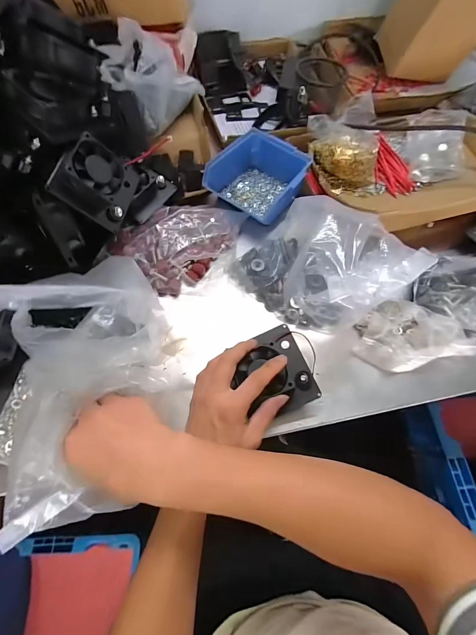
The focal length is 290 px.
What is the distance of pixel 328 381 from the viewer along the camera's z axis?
38.5cm

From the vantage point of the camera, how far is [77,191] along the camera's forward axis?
350 millimetres

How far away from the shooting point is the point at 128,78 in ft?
1.28

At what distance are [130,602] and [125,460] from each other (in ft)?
0.50

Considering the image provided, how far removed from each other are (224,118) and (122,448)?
2.016 feet

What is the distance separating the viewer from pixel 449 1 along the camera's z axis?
1.643 feet

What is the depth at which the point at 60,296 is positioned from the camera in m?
0.22

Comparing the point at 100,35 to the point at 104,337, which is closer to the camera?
the point at 104,337

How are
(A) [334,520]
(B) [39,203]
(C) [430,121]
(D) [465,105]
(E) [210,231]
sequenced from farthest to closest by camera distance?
(D) [465,105] → (C) [430,121] → (E) [210,231] → (B) [39,203] → (A) [334,520]

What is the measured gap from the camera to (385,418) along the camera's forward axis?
72.2 cm

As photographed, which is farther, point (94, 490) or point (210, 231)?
point (210, 231)

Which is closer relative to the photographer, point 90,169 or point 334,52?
point 90,169

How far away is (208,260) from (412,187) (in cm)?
37.6

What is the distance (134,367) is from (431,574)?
32.6cm

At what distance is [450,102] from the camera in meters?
0.61

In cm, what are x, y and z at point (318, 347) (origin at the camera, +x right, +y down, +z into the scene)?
(11.1, 4.1, 40.2)

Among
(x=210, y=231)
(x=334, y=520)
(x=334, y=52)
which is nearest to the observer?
(x=334, y=520)

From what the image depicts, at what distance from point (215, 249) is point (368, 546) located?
1.236 ft

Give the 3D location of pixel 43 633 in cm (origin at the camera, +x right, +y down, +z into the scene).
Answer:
(-54.9, 89.3, 82.7)

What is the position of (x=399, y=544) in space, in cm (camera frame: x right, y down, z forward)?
(12.4, 17.4, 22.4)

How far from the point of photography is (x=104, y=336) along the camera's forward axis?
0.34 m

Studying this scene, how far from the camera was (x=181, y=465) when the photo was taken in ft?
0.81

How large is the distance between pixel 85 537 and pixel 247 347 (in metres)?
0.71
